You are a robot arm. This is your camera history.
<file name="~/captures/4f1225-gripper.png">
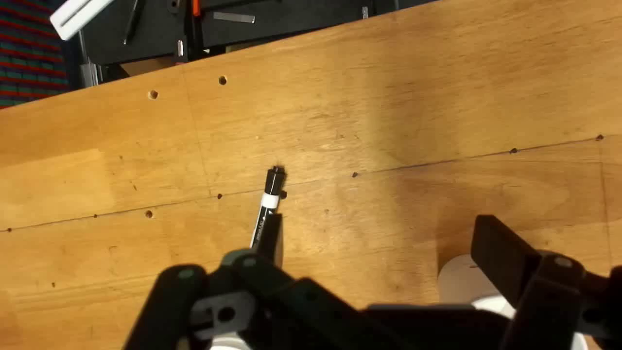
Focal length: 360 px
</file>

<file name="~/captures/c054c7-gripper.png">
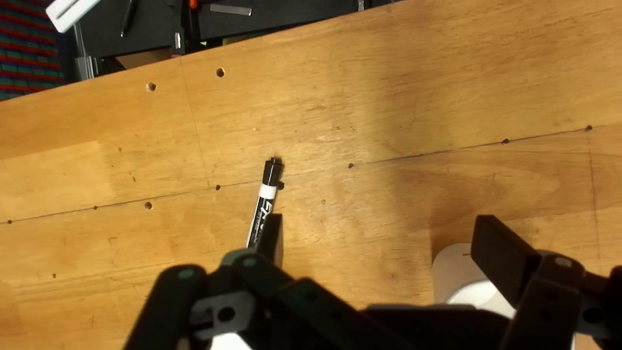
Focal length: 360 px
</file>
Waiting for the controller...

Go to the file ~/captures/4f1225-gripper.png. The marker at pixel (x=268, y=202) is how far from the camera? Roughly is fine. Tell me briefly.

The depth is 357 mm.

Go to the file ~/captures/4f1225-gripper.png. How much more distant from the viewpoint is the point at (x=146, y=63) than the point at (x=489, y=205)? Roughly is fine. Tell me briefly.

Roughly 215 mm farther from the camera.

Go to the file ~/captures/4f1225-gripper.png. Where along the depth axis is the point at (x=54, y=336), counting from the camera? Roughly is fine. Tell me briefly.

Estimated at 455 mm.

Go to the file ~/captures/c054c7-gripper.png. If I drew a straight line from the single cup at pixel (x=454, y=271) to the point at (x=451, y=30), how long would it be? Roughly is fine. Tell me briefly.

Roughly 213 mm.

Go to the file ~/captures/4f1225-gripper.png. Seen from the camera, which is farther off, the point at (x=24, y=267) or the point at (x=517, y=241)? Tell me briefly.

The point at (x=24, y=267) lies farther out.

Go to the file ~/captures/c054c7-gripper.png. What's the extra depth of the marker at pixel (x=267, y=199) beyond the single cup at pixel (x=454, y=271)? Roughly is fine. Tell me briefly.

It's 77 mm deeper.

